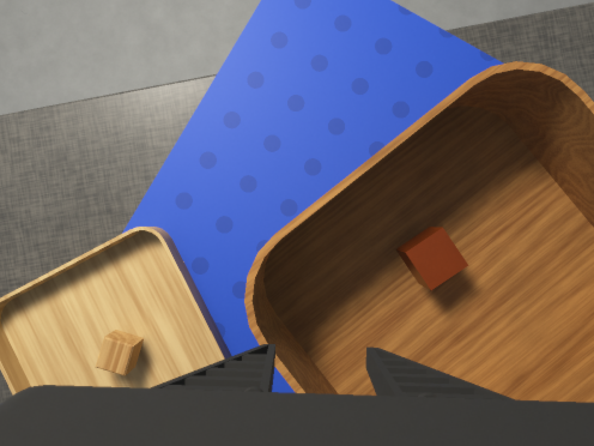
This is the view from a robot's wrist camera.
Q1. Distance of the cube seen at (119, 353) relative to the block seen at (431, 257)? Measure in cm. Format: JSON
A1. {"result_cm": 21.6}

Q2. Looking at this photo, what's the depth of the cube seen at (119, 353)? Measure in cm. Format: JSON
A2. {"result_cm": 30.0}

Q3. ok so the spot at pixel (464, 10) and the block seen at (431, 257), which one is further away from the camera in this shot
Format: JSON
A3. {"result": "spot at pixel (464, 10)"}

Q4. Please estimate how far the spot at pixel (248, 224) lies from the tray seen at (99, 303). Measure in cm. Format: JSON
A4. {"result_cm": 12.0}

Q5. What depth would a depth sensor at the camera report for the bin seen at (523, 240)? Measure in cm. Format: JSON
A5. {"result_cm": 32.0}

